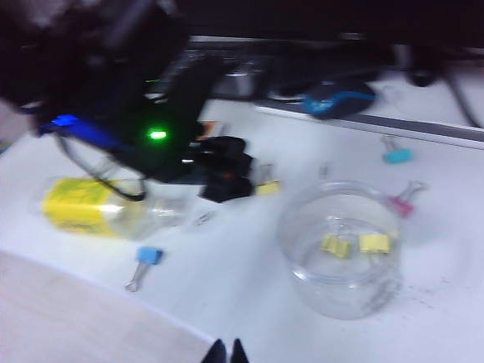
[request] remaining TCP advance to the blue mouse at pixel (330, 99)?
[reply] around 39.0 cm
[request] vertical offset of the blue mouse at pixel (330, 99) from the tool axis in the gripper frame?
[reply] down 5.6 cm
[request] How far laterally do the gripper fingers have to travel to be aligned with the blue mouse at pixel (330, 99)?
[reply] right 7.9 cm
